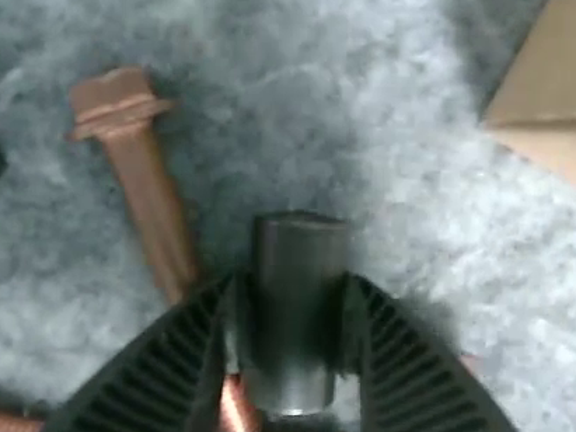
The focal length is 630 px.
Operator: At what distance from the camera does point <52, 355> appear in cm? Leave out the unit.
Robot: 12.8
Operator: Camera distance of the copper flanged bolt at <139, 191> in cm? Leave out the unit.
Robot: 11.6
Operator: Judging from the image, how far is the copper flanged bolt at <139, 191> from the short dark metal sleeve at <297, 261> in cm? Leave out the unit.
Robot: 3.2
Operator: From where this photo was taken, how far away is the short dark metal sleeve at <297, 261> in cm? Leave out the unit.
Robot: 11.0
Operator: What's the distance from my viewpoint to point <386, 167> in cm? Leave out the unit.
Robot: 12.4
